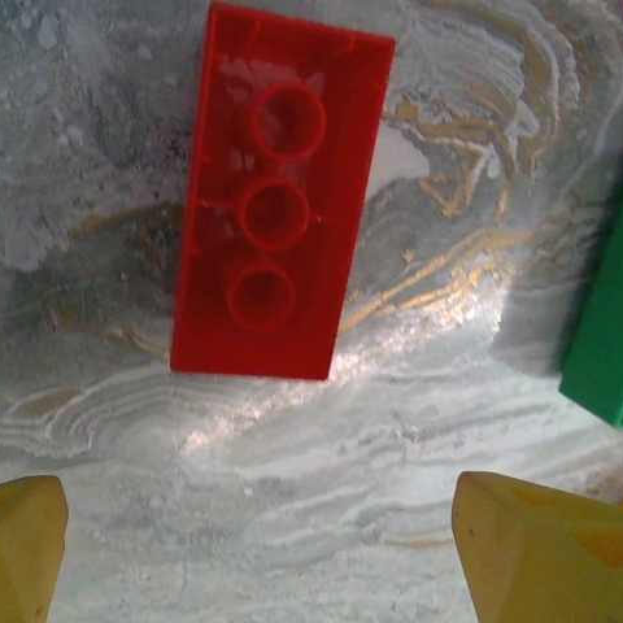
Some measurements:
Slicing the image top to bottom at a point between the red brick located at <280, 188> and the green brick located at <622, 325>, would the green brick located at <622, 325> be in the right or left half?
right
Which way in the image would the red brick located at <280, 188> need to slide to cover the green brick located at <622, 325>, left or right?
right
